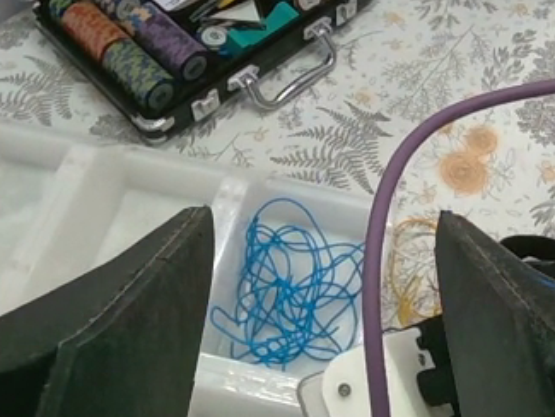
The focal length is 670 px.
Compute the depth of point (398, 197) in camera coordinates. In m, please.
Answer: 0.579
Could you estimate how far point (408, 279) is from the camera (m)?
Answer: 0.541
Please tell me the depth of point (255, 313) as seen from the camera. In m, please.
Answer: 0.523
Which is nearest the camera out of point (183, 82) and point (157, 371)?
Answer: point (157, 371)
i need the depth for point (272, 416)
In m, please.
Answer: 0.439
